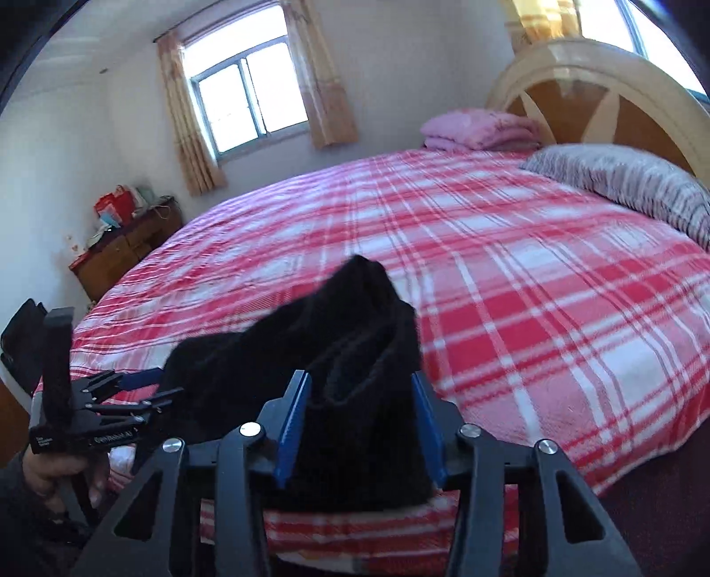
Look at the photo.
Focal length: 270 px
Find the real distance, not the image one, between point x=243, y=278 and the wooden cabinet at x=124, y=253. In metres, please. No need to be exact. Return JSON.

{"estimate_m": 1.98}

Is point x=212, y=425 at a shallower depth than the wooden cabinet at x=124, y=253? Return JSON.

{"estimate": true}

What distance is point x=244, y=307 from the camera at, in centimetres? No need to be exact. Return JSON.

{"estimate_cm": 34}

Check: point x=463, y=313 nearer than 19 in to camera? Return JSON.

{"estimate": true}

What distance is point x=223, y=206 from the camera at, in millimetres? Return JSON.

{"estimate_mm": 1289}

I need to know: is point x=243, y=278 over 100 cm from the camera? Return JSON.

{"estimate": false}

